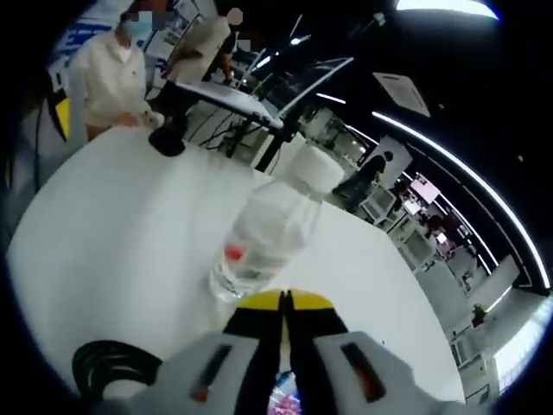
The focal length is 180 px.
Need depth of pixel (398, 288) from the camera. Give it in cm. 46.2 cm
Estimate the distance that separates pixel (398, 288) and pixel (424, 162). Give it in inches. 214.4 in
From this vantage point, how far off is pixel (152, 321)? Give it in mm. 110 mm
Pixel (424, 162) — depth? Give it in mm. 4031 mm
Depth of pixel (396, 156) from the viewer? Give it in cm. 448.6 cm
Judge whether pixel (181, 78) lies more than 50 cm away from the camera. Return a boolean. True
